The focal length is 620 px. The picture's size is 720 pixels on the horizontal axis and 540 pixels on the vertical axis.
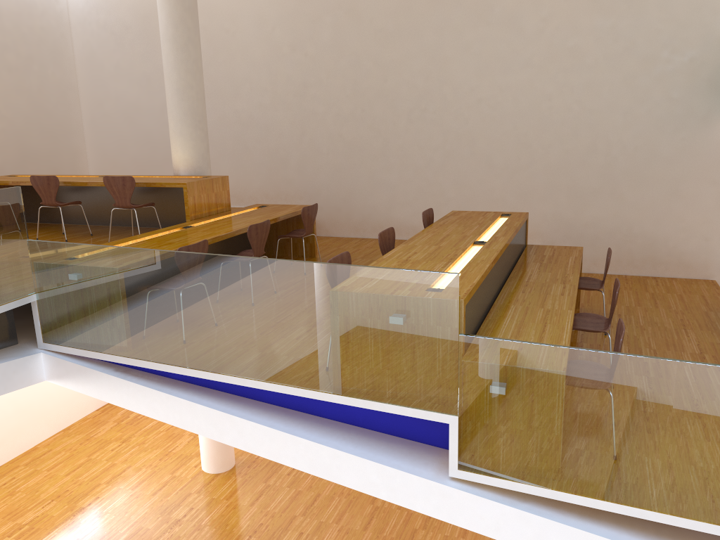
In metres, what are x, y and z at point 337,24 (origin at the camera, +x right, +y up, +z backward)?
(-0.29, 3.07, -7.82)

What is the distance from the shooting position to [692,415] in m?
2.78

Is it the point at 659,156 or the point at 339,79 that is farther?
the point at 339,79

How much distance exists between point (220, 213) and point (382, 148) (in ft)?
7.88

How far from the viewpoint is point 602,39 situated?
6818 millimetres

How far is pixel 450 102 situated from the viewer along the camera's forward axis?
297 inches

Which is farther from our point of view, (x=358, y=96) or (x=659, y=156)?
(x=358, y=96)

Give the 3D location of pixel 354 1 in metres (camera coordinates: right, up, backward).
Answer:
(-0.07, 3.30, -7.68)

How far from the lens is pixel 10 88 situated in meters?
8.36

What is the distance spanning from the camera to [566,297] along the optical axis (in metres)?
4.33

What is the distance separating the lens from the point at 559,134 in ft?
23.6

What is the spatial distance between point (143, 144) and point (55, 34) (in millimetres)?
1959

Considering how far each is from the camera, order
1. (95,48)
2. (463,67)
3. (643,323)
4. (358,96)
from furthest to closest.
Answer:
1. (95,48)
2. (358,96)
3. (463,67)
4. (643,323)

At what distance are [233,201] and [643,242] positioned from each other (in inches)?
213

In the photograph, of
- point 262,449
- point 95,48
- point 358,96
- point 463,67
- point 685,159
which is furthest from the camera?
point 95,48

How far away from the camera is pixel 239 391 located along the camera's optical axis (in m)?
4.13

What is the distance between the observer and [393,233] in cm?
500

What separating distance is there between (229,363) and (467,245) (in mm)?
1942

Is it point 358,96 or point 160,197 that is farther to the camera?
point 358,96

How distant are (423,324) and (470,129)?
483 cm

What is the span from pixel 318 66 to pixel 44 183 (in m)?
3.59

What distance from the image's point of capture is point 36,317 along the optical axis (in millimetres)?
4560

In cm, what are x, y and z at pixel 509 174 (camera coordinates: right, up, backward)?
(180, 115, -749)
